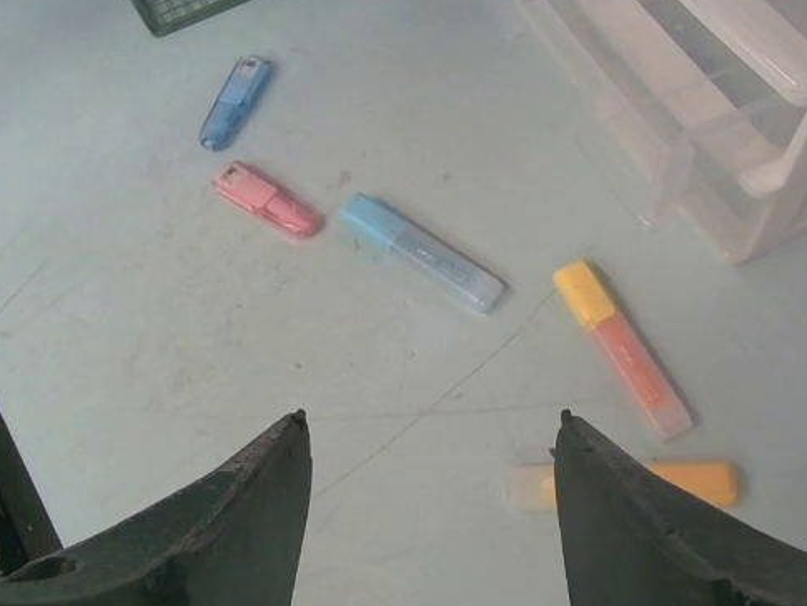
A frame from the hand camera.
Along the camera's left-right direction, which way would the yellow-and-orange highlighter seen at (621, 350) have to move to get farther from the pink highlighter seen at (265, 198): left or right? right
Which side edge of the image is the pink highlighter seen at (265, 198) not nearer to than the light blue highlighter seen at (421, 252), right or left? right
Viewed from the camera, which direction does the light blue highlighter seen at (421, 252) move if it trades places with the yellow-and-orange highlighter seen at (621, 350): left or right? right
